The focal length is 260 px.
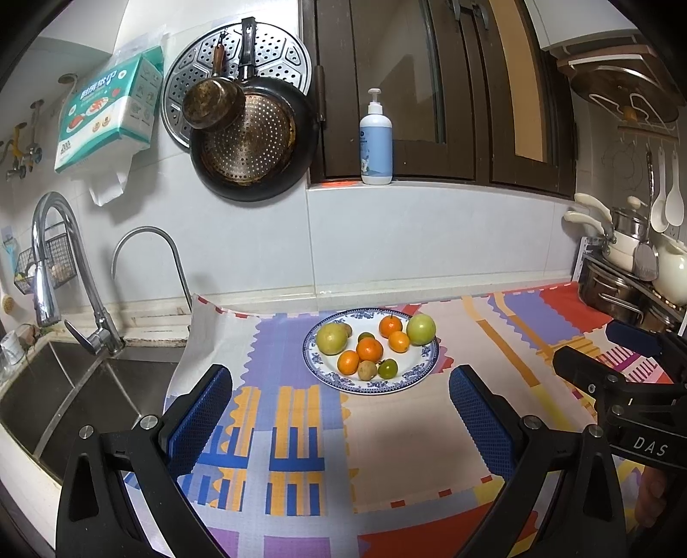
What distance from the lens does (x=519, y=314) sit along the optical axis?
479 mm

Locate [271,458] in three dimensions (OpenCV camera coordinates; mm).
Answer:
(-79, 190, 249)

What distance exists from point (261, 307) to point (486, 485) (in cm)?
48.0

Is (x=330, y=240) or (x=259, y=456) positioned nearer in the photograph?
(x=259, y=456)

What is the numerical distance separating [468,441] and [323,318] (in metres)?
0.338

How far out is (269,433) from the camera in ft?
0.922

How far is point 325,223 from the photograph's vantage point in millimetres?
464

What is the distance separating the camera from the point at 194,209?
427 millimetres

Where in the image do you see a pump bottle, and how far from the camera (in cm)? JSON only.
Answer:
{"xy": [376, 140], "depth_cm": 40.7}

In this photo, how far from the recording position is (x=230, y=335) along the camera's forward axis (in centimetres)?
47.4

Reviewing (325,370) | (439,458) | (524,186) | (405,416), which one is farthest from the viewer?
(524,186)

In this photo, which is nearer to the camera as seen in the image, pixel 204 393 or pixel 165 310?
pixel 204 393

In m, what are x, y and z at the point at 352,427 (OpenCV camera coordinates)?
(0.015, 0.164, 0.289)

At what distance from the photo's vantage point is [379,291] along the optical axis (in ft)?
1.713

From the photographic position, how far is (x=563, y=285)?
1.739ft

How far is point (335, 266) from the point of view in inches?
19.77

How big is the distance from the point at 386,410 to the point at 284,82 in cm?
51.7

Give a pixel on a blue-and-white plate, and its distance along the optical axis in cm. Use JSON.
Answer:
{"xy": [423, 372], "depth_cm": 34.8}

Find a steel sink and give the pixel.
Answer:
(86, 395)

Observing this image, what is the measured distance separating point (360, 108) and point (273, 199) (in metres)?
0.259
